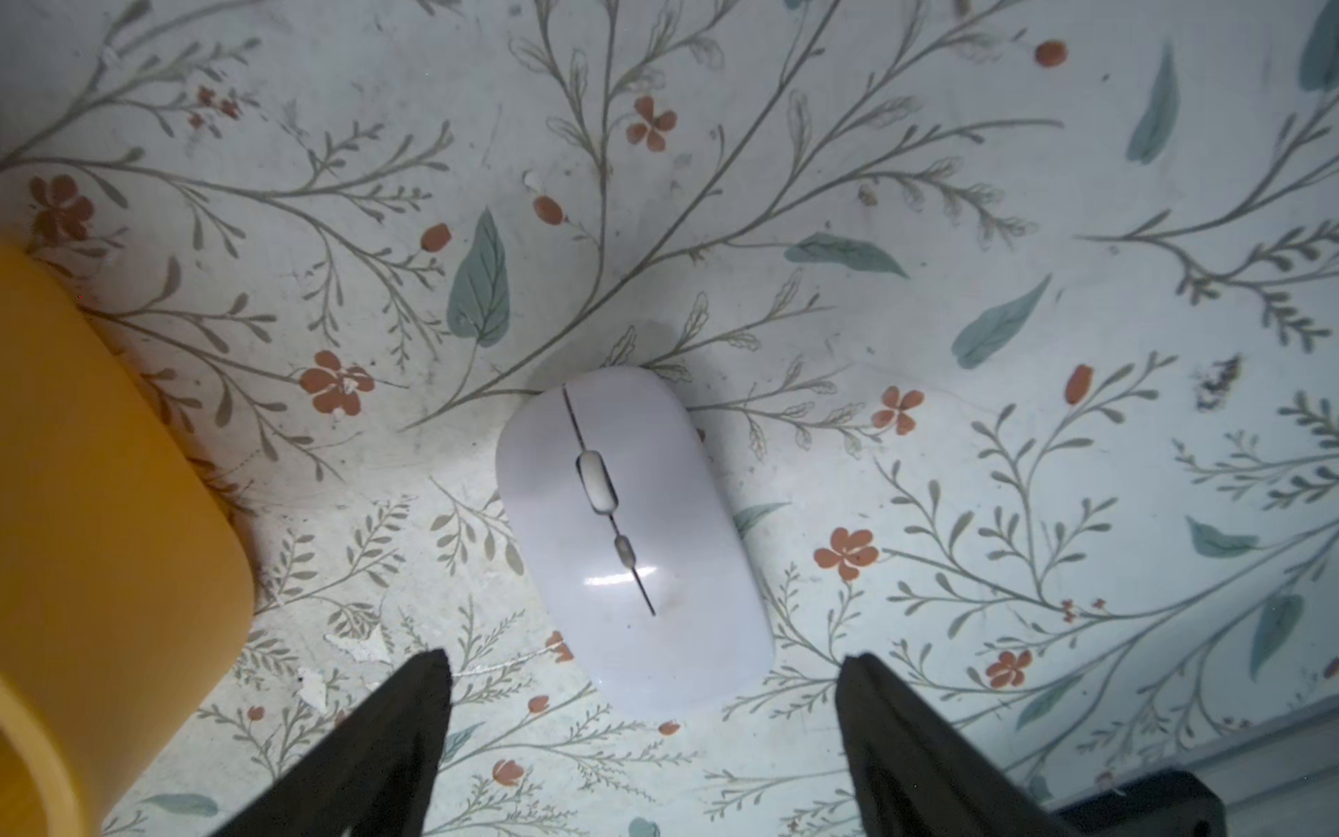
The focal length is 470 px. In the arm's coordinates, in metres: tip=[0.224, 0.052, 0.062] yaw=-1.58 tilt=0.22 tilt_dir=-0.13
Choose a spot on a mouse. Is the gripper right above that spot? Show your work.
Mouse: pixel (634, 556)
Spot straight below the gripper: (649, 573)
Error right in the image: about -0.004 m
Error up in the image: about 0.005 m
Image right, in the arm's axes = (cos(yaw), sin(yaw)) = (cos(-1.58), sin(-1.58)) = (-0.009, -1.000)
Image up, in the arm's axes = (-sin(yaw), cos(yaw)) = (1.000, -0.009)
Move = error right * image right + error up * image up = -0.004 * (-0.009, -1.000) + 0.005 * (1.000, -0.009) = (0.005, 0.004) m
Goal = tip + move = (0.224, 0.052) + (0.005, 0.004) = (0.229, 0.056) m
Length of the move = sqrt(0.005^2 + 0.004^2) = 0.006 m
Lined up (within 0.02 m)? 0.006 < 0.02, so yes
